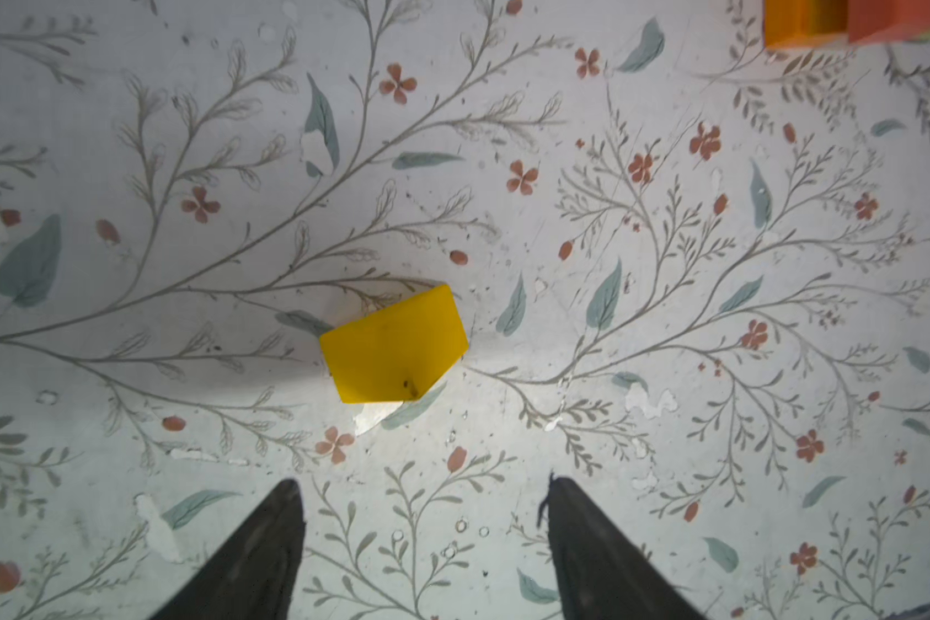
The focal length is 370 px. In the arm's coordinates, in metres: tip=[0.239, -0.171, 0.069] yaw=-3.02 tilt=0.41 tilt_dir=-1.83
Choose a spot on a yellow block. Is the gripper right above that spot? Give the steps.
Yellow block: pixel (389, 355)
Where the gripper would land: (402, 400)
Offset right in the image ≈ -0.007 m
Offset up in the image ≈ 0.026 m
Image right, in the arm's axes = (cos(yaw), sin(yaw)) = (cos(-3.02), sin(-3.02)) = (-0.993, -0.121)
Image up, in the arm's axes = (-sin(yaw), cos(yaw)) = (0.121, -0.993)
Move = offset right · image right + offset up · image up = -0.007 · (-0.993, -0.121) + 0.026 · (0.121, -0.993) = (0.010, -0.025) m
Goal = tip + move = (0.239, -0.171) + (0.010, -0.025) = (0.249, -0.196) m
Distance to move = √(0.010² + (-0.025)²) = 0.027 m
Lined up (within 0.02 m)? 0.027 ≥ 0.02, so no
